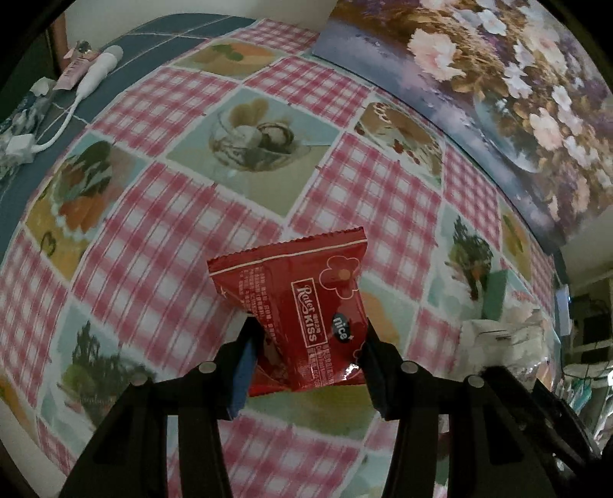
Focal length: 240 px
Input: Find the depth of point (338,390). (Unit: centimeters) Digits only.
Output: 14
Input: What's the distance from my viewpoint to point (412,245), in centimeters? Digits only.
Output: 19
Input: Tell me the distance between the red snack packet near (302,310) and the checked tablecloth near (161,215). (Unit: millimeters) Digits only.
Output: 123
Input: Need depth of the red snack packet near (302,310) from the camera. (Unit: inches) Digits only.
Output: 4
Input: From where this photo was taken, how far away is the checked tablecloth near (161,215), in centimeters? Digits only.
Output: 14
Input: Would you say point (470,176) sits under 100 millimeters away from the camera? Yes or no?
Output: no
